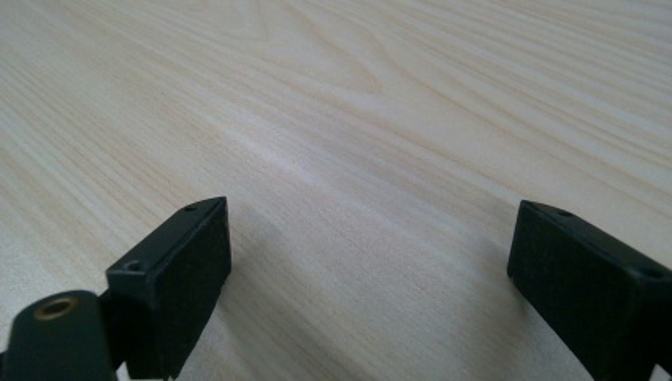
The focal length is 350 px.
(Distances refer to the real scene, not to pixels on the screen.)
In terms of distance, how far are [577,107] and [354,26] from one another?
3.84 inches

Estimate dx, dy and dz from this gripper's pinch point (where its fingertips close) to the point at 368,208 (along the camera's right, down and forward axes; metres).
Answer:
(0.002, -0.001, -0.001)

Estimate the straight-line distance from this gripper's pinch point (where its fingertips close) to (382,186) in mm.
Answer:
11

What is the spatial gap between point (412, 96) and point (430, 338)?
0.088m

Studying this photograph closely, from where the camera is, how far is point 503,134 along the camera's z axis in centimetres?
12.6

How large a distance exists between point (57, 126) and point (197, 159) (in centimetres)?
5.7

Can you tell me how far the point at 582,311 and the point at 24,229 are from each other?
15.1 cm

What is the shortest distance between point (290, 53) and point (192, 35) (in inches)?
1.78

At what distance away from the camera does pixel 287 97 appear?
5.27 inches

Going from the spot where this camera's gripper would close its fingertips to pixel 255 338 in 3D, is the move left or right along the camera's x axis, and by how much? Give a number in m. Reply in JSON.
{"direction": "left", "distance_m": 0.030}

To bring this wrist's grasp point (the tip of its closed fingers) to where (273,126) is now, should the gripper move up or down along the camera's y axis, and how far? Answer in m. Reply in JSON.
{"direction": "up", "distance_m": 0.030}

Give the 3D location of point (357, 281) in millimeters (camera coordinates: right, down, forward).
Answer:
(6, 27, 101)

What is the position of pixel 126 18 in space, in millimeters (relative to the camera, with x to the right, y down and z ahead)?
(-95, -78, 156)

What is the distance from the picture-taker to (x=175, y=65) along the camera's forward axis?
0.465ft

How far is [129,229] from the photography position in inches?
4.24

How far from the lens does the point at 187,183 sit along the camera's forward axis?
0.116 meters

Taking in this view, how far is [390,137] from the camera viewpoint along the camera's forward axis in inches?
4.93

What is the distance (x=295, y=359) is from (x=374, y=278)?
0.101 feet

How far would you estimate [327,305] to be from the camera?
0.320 ft

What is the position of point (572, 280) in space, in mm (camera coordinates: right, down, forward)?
(47, 18, 68)

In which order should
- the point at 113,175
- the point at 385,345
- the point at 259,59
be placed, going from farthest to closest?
the point at 259,59, the point at 113,175, the point at 385,345

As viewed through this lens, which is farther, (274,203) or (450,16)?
(450,16)

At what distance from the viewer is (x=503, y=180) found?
0.384 ft

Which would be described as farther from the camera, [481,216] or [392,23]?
[392,23]

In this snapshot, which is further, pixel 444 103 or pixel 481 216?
pixel 444 103

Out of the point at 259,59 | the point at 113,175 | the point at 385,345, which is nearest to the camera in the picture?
the point at 385,345

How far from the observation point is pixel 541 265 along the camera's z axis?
0.250 ft
